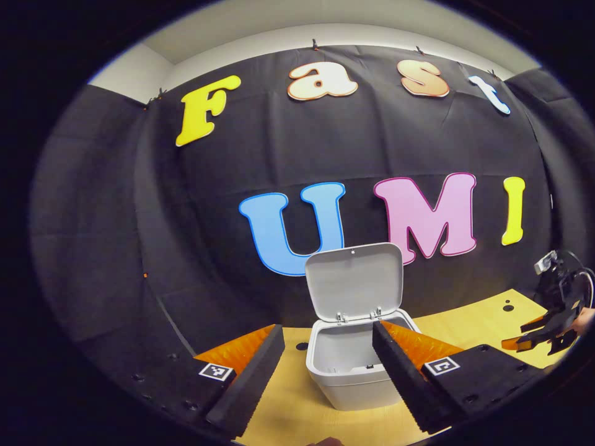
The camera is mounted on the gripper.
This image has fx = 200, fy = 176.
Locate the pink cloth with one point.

not visible

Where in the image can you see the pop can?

pop can not visible

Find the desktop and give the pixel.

[473, 322]

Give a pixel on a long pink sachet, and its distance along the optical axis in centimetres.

not in this picture

